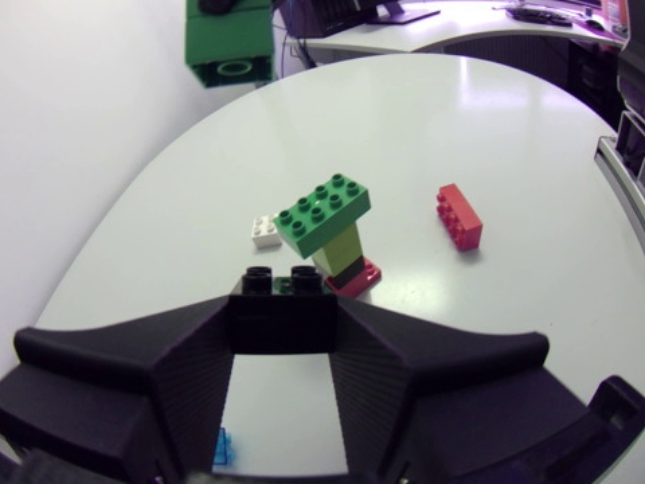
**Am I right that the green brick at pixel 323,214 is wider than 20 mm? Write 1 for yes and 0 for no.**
1

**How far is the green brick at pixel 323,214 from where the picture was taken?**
19.7 cm.

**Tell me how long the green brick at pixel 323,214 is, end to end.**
6.4 cm.

